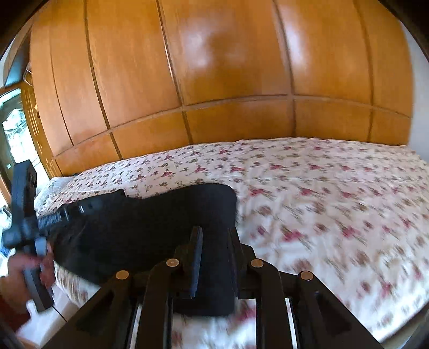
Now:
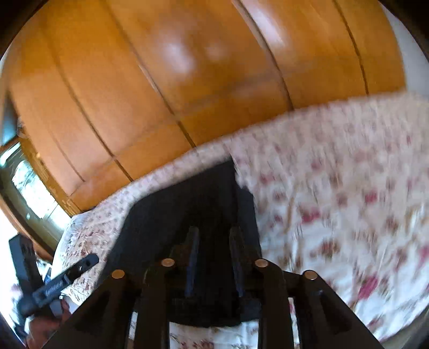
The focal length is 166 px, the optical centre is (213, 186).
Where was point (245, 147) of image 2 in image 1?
[242, 157]
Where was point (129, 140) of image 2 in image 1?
[130, 118]
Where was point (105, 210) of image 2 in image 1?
[87, 180]
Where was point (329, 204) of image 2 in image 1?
[310, 228]
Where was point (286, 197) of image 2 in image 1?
[271, 213]
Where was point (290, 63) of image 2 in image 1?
[306, 90]
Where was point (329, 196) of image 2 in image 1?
[311, 221]
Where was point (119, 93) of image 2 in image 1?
[135, 69]
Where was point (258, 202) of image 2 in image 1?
[244, 212]
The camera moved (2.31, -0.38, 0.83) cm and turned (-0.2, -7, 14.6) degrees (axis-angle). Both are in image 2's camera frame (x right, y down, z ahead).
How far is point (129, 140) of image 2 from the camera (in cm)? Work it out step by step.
In image 1: (130, 118)
Lens distortion: too large to triangulate
Estimated depth ~ 62.4 cm
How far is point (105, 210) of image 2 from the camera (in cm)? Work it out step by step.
In image 1: (87, 180)
Lens distortion: too large to triangulate
Estimated depth ~ 65.1 cm
